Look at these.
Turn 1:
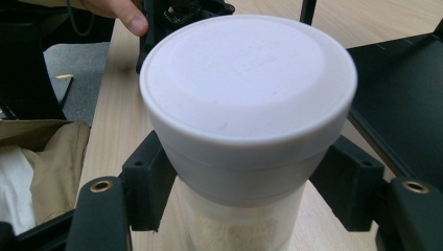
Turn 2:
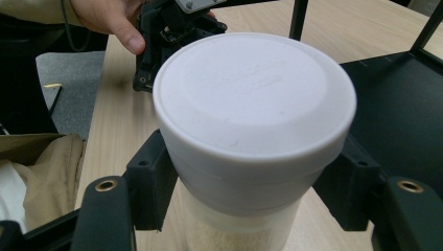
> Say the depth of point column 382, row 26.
39.1 cm
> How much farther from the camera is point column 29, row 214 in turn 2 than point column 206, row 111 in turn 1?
17.1 cm
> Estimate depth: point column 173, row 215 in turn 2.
19.0 cm
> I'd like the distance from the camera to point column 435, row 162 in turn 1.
17.4 cm
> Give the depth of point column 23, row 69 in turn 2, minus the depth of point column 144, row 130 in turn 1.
7.9 cm
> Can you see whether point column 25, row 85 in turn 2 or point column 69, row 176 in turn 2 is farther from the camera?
Point column 25, row 85 in turn 2
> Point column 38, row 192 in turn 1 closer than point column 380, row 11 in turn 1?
Yes
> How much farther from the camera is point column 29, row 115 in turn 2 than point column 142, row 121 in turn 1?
10.6 cm
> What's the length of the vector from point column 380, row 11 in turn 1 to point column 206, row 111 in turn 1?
44.1 cm
